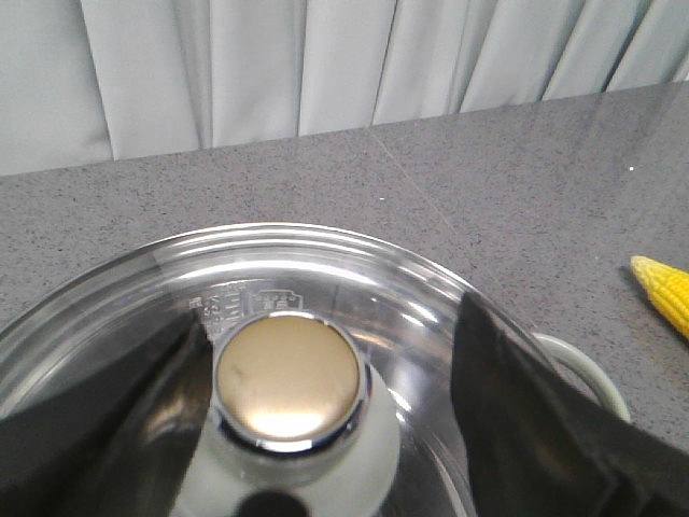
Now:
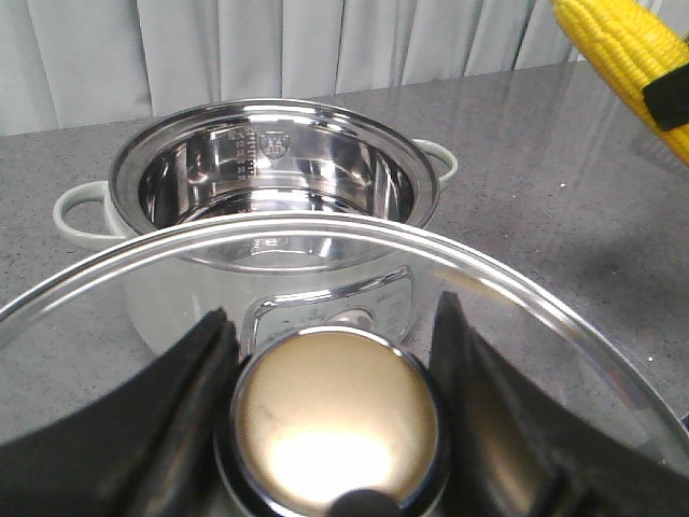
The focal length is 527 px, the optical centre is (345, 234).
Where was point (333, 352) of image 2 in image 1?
moved
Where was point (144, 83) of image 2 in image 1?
[99, 117]
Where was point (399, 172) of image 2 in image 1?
hidden
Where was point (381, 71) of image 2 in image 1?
[436, 96]
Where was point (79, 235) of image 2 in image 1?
out of view
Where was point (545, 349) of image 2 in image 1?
out of view
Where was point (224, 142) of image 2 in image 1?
hidden
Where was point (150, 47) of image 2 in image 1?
[104, 70]
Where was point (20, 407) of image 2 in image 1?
out of view
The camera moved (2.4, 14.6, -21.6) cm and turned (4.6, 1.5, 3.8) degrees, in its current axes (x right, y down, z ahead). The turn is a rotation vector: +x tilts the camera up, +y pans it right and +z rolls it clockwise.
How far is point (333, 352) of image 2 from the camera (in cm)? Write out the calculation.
Match in image 1: it moved, so can't triangulate
Depth ≈ 10.6 cm
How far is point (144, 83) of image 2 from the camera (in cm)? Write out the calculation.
Match in image 1: (99, 117)
Lens distortion: small
Corrected for the turn = (99, 117) rotated by (-4.6, -1.5, -3.8) degrees = (80, 176)
Shift in y = 176 - 83 = 93 px
Pixels from centre = 176 - 234 = -58 px
Depth = (focal length × move down - pixels from centre × move ahead) / shift = (527 × 14.6 - (-58) × (-21.6)) / 93 = (7694.2 - 1252.8) / 93 = 6441.4 / 93 = 69.3 cm
